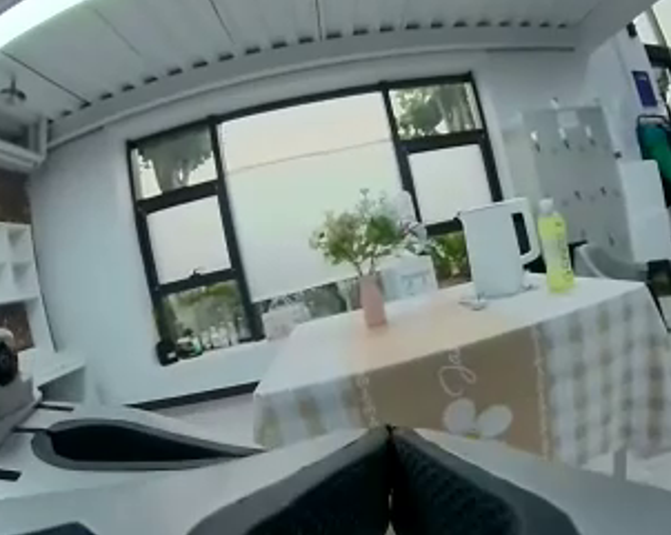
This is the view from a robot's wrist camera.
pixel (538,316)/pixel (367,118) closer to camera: pixel (538,316)
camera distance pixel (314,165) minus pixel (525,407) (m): 2.63
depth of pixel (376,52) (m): 2.70
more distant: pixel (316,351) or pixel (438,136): pixel (438,136)
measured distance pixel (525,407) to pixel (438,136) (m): 3.06
